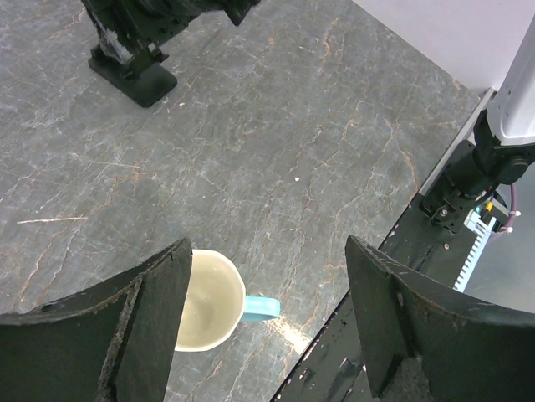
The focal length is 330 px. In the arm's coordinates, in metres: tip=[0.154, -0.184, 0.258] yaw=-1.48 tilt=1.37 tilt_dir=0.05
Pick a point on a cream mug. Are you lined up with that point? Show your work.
Cream mug: pixel (218, 303)
Where the gripper would land if lowered vertically: (230, 306)
Offset right in the picture: about -0.007 m
Offset up in the picture: about 0.010 m
Picture right, in the arm's axes = (cos(yaw), sin(yaw)) = (cos(-1.48), sin(-1.48)) = (0.091, -0.996)
Picture up, in the arm's axes = (-sin(yaw), cos(yaw)) = (0.996, 0.091)
Move = offset right * picture right + offset up * picture up = -0.007 * (0.091, -0.996) + 0.010 * (0.996, 0.091) = (0.009, 0.008) m
Target = tip + move = (0.154, -0.184) + (0.009, 0.008) = (0.163, -0.176) m
Length of the move = sqrt(0.009^2 + 0.008^2) = 0.012 m
Lined up (within 0.02 m)? 0.012 < 0.02, so yes
